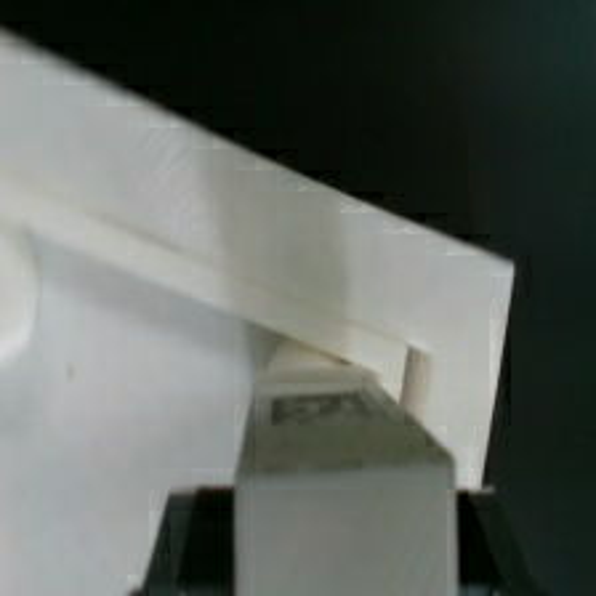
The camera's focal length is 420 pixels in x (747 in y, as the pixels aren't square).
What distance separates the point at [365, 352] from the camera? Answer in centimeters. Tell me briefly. Roughly 12.4 cm from the viewpoint.
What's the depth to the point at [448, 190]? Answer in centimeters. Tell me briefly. Looks like 14.8 cm.
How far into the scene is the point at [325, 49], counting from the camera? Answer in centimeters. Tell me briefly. Around 14.3 cm.
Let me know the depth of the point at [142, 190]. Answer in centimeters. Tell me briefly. Approximately 11.9 cm.
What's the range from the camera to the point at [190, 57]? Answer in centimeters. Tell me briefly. Approximately 14.2 cm.
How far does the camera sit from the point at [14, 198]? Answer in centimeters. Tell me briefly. The camera is 12.0 cm from the point at [14, 198].
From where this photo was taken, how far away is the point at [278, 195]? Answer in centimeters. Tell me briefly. Roughly 12.0 cm from the viewpoint.
